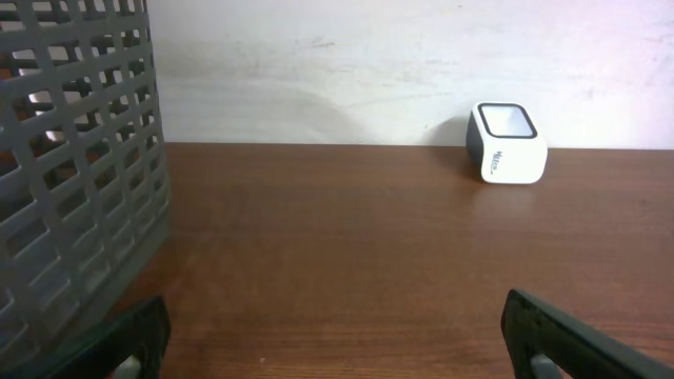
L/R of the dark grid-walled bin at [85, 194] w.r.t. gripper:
left
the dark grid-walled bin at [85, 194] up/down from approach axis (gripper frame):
down 1.4 in
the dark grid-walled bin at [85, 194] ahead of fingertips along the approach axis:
5.6 in
